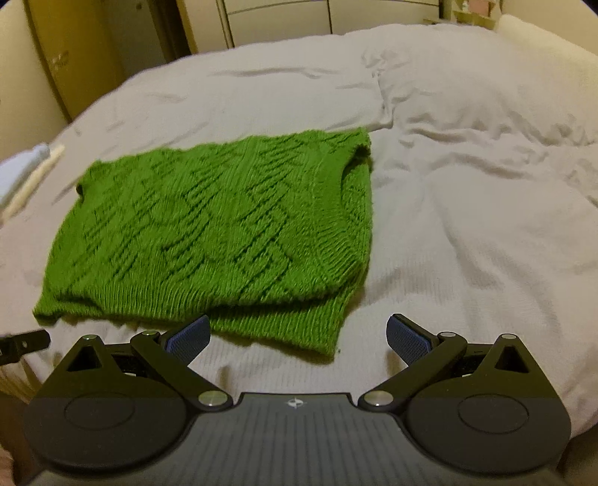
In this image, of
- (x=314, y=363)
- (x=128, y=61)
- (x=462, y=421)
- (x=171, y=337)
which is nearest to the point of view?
(x=462, y=421)

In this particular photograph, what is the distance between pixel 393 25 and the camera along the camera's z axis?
0.823 m

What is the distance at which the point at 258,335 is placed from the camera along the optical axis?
0.181m

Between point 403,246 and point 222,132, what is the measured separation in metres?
0.375

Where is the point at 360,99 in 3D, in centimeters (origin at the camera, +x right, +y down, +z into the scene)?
(11.5, -28.9, 45.4)

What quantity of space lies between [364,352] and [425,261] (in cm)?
9.5

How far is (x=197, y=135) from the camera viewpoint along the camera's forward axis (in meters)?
0.455

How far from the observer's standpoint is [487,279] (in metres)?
0.191

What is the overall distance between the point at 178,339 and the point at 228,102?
1.886 feet

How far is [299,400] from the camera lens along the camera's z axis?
0.188 feet

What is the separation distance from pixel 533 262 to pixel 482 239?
57 mm

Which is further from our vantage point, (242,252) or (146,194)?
(146,194)

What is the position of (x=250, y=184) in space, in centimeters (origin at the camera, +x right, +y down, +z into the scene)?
(-4.5, -6.5, 25.2)

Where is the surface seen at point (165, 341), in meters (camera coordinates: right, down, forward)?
(-0.048, 0.031, 0.089)

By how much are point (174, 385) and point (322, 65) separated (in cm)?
75.7

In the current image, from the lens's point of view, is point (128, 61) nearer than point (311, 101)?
No

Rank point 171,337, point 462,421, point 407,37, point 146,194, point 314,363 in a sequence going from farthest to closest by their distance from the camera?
point 407,37 → point 146,194 → point 314,363 → point 171,337 → point 462,421

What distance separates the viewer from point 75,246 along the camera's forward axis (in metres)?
0.248

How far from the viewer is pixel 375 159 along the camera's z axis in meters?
0.317

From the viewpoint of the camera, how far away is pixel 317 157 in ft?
0.930

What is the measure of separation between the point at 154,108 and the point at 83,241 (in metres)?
0.511

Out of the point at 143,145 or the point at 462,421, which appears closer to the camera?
the point at 462,421

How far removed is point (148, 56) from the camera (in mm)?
2343
